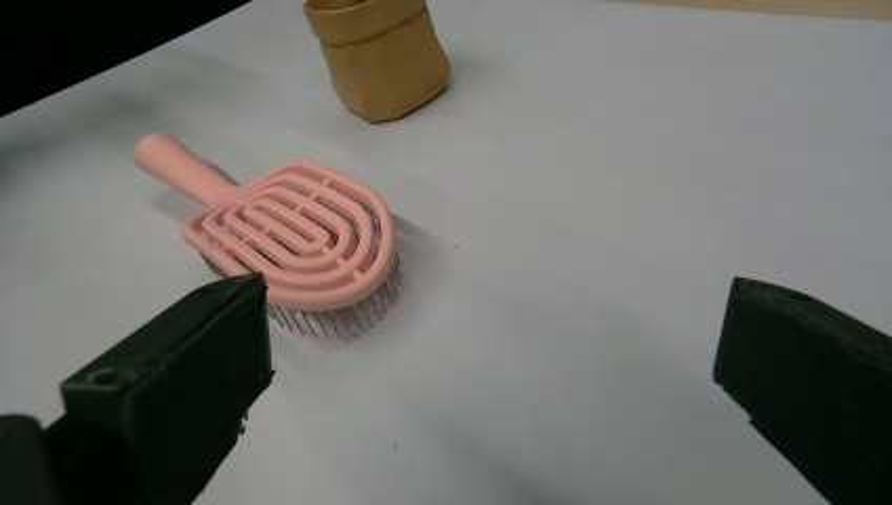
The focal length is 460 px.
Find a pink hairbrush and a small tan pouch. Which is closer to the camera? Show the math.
Pink hairbrush: pixel (299, 226), depth ≈ 20.7 cm
Small tan pouch: pixel (381, 51), depth ≈ 28.6 cm
Comparison: 20.7 < 28.6
Closer to the camera: pink hairbrush
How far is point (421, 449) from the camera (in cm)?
16.1
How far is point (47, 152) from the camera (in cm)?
41.6
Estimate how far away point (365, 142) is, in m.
0.310
